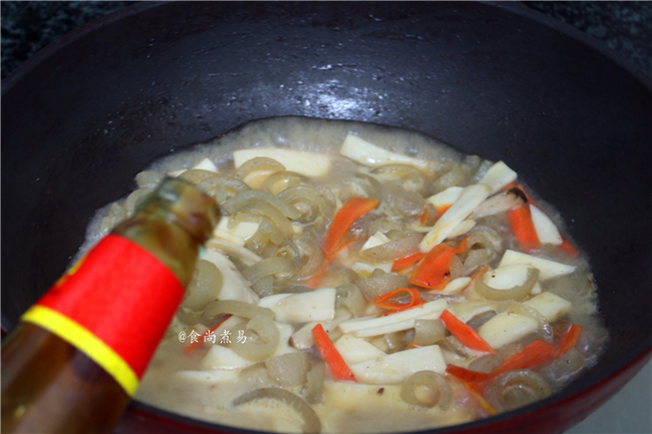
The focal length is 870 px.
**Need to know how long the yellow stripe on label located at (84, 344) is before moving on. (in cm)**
4.7cm.

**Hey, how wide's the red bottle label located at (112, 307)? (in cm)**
4.8cm.

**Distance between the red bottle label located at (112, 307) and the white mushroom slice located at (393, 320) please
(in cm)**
22.3cm.

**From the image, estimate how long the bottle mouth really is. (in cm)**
2.6cm.

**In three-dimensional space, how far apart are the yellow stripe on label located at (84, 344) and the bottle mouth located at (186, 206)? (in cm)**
6.1cm.

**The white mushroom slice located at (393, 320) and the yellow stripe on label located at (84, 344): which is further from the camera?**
The white mushroom slice.

